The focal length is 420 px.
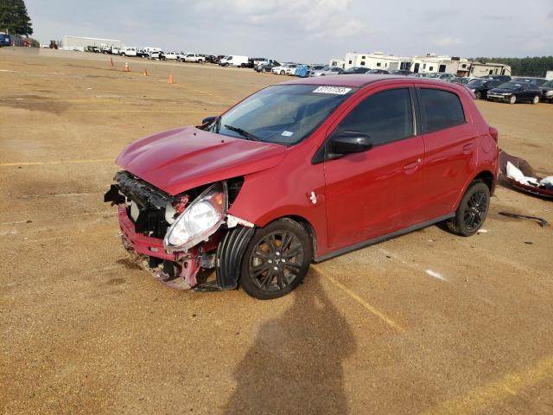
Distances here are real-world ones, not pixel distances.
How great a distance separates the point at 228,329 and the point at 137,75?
29417mm

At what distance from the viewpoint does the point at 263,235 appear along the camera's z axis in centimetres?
331

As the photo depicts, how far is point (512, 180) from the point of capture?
24.8 ft

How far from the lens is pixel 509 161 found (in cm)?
787

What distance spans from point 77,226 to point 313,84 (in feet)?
10.2

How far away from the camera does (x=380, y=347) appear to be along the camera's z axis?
10.1 feet

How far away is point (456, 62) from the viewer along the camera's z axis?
6269 centimetres

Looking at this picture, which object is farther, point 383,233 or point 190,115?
point 190,115

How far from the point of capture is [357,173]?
371cm

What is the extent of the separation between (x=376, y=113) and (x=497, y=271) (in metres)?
2.12

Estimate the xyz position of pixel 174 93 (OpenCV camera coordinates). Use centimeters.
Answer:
(-467, -523, 1944)

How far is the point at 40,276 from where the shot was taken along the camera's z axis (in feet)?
12.3

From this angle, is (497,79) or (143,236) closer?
(143,236)

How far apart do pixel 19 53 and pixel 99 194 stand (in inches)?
2130

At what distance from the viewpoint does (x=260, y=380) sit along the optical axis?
2705 millimetres

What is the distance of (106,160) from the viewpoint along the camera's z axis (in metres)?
7.70

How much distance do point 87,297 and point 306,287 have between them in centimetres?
186

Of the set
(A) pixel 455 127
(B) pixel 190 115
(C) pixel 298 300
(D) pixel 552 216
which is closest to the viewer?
(C) pixel 298 300

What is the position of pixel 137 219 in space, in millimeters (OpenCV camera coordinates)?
(-1076, 91, 3279)

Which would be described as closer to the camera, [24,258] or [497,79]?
[24,258]

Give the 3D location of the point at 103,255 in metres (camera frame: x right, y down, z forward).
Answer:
(-1.73, 0.48, 4.23)

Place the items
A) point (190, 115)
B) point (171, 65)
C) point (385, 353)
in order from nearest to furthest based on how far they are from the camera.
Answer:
point (385, 353)
point (190, 115)
point (171, 65)

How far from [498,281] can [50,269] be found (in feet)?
14.1
